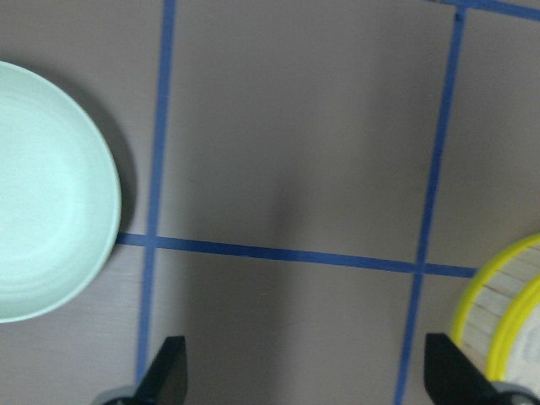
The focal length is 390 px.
(1) How much space is there between your fingertips and the steamer rims seen at 504,339?
A: 1537 millimeters
B: 807 millimeters
C: 223 millimeters
D: 424 millimeters
Solution: C
